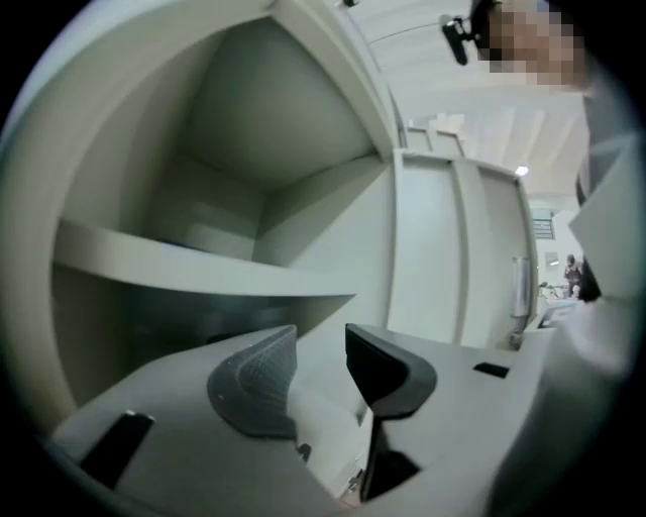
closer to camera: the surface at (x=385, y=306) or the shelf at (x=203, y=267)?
shelf at (x=203, y=267)
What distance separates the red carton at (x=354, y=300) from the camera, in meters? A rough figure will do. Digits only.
Not visible
